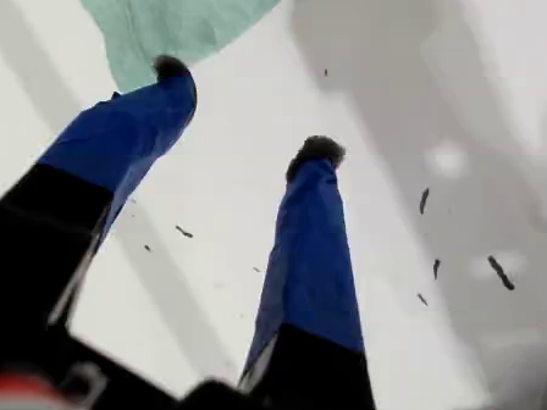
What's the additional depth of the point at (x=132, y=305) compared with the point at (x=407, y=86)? Roughly 0.133 m
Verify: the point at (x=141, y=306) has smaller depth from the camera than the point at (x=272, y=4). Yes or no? No
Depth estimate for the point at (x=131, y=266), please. Roughly 0.359 m
